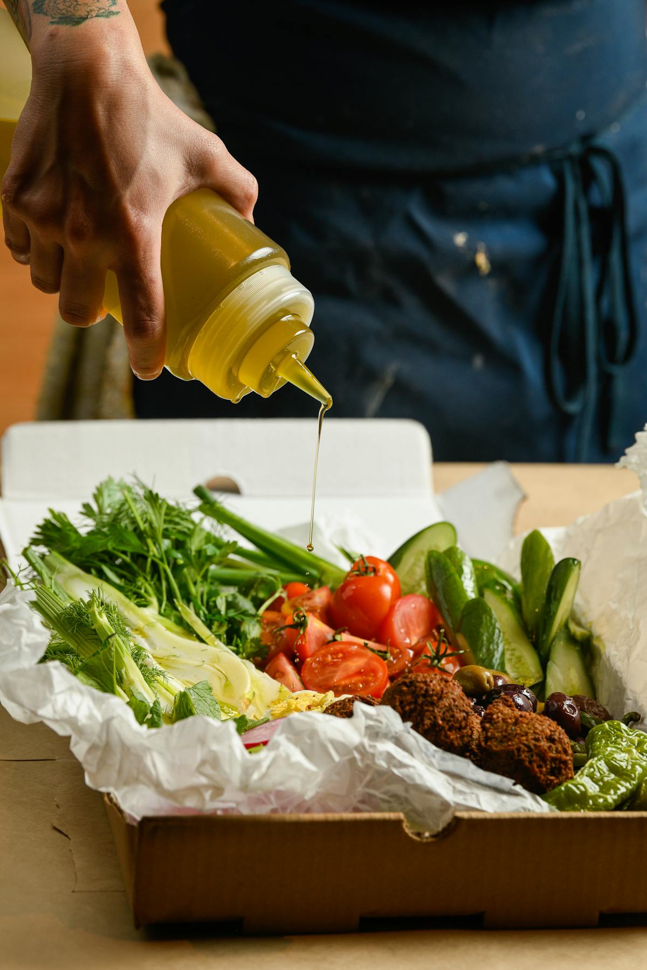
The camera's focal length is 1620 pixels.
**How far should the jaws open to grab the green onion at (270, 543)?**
Approximately 1.2 cm

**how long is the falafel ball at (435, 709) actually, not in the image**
Approximately 4.5 cm

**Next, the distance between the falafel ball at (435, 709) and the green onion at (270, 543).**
Approximately 29.5 cm

